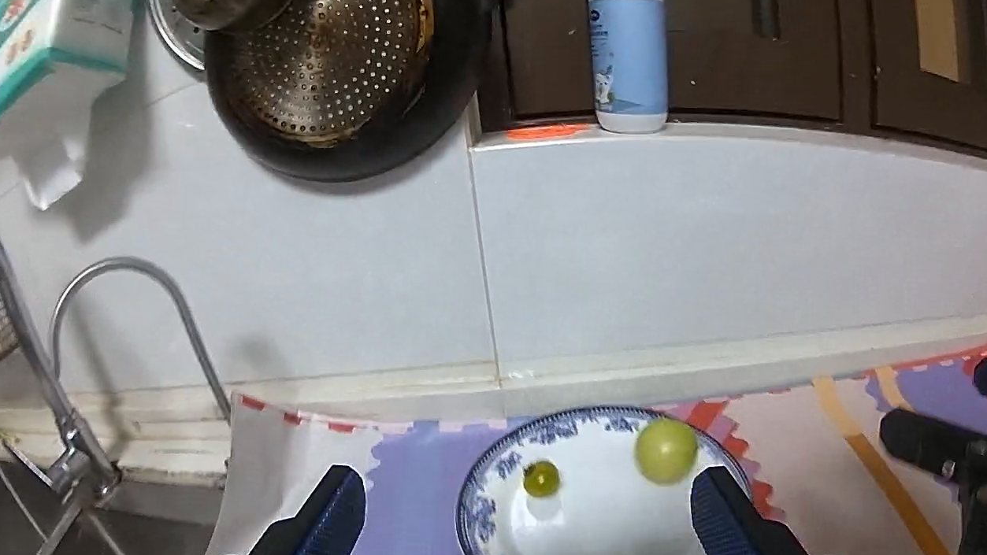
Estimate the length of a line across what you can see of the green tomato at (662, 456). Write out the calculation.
True size ≈ 4.9 cm
Edges: (650, 480), (680, 421)
Apparent size = √((680 - 650)² + (480 - 421)²) = 66 px
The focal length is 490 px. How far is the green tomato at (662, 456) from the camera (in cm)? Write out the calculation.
Distance = focal length × true size / apparent size = 490 × 4.9 / 66 = 36.4 cm
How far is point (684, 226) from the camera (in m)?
0.370
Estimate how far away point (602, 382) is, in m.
0.425
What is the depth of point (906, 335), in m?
0.416
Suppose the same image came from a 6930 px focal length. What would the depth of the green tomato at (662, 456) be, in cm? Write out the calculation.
Distance = focal length × true size / apparent size = 6930 × 4.9 / 66 = 514.5 cm
